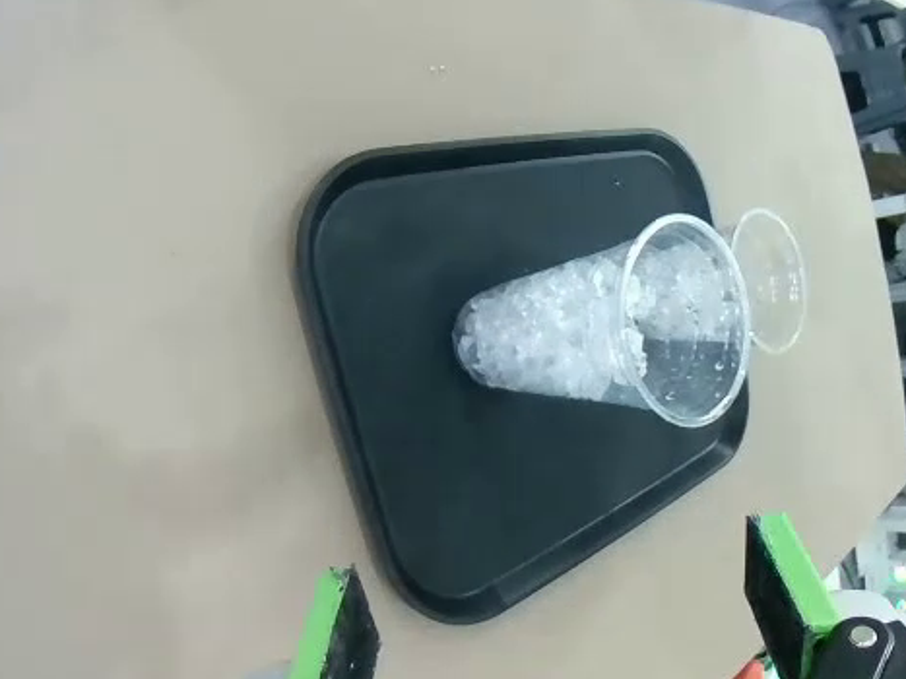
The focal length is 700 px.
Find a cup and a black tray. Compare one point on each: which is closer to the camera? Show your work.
Cup: at (672, 299), depth: about 31.8 cm
Black tray: at (489, 493), depth: about 41.0 cm
Comparison: 31.8 < 41.0
Closer to the camera: cup
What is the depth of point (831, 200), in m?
0.727
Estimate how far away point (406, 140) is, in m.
0.379
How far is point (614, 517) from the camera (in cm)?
47.3
